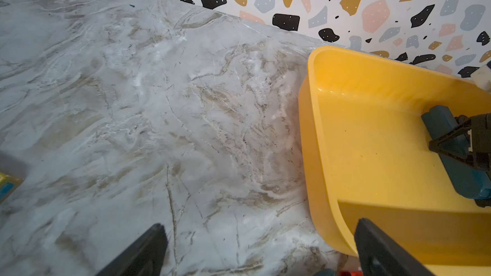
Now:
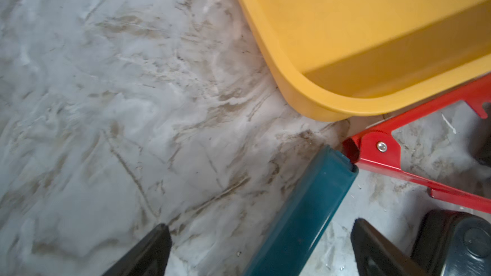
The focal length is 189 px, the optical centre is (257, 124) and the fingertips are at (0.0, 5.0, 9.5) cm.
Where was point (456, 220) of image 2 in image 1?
out of view
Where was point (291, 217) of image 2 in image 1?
out of view
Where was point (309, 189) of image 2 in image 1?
out of view
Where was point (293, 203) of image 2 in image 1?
out of view
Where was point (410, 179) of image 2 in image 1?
out of view
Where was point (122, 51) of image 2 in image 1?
[207, 113]
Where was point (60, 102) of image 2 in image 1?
[146, 125]
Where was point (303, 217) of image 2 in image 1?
out of view
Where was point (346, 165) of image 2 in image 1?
out of view
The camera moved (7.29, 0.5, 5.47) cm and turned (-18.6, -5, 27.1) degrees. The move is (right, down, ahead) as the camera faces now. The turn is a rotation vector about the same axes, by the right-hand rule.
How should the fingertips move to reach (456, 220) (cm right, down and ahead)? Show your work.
Same point in image 1: out of view, so can't triangulate
Estimated depth ≈ 12.5 cm
Right of the camera ≈ 13.2 cm
Down from the camera ≈ 6.0 cm
From the fingertips = (right, down, depth) − fingertips = (13.2, 6.0, 12.5) − (0.0, 5.0, 9.5) = (13.2, 1.0, 3.0) cm
Is that point where the fingertips would close? no
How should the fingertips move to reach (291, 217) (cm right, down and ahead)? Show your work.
Same point in image 1: out of view, so can't triangulate
Estimated depth ≈ 12.3 cm
Right of the camera ≈ 2.2 cm
Down from the camera ≈ 5.6 cm
From the fingertips = (right, down, depth) − fingertips = (2.2, 5.6, 12.3) − (0.0, 5.0, 9.5) = (2.2, 0.6, 2.8) cm
Is that point where the fingertips would close? no
